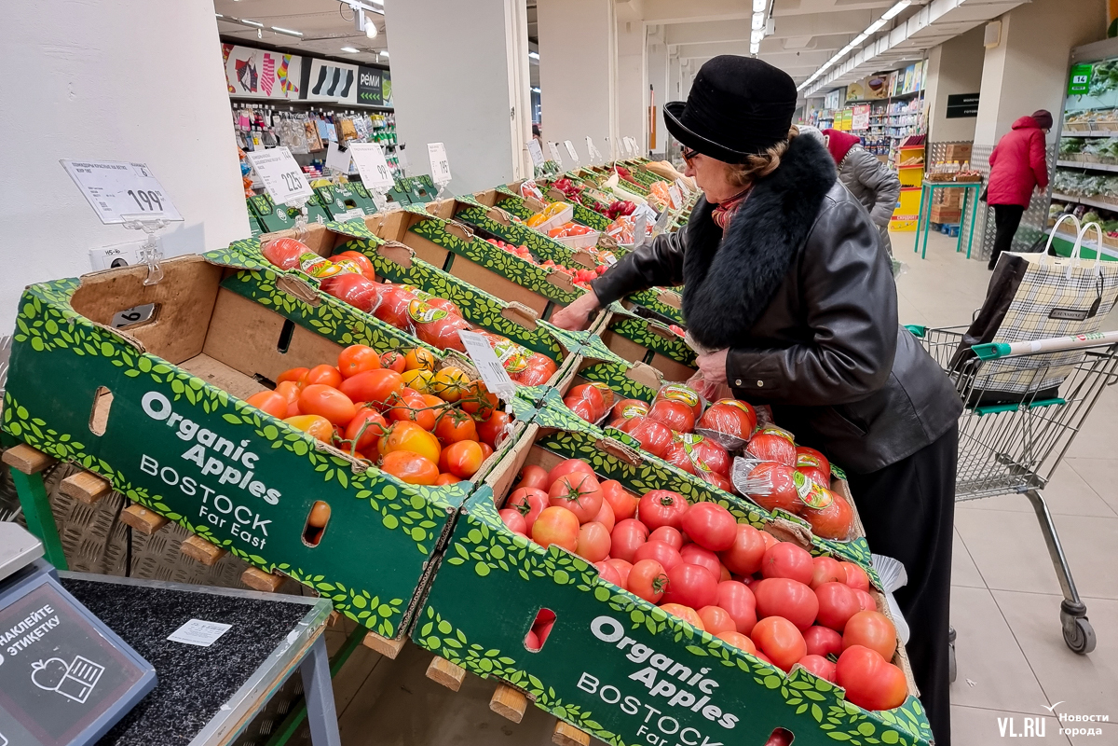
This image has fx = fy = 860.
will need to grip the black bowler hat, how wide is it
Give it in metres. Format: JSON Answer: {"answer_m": 0.26}
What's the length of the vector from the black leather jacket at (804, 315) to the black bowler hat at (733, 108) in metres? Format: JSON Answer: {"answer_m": 0.44}
